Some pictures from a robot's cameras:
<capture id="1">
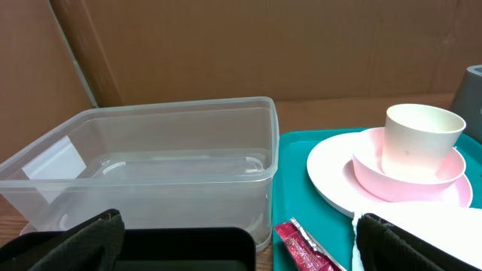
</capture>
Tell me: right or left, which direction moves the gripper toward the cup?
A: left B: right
B
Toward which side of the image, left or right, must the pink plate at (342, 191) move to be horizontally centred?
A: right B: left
B
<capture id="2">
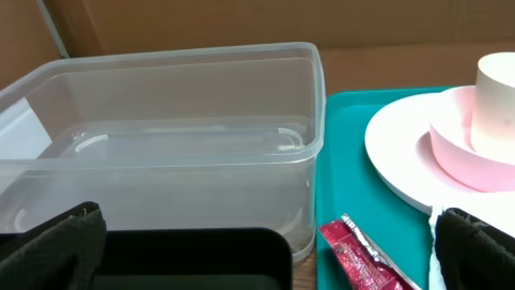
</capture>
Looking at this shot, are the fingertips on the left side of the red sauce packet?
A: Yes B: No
A
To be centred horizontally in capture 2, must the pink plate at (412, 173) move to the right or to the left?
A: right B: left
B
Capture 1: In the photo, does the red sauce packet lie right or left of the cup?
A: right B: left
B
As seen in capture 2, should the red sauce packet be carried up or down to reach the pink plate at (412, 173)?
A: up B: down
A
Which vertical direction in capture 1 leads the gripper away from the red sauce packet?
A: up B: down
A
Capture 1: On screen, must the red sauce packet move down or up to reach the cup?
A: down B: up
B
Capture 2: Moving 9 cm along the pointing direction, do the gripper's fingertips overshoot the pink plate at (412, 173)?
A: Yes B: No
B
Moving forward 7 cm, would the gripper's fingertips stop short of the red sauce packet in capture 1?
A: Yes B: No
A
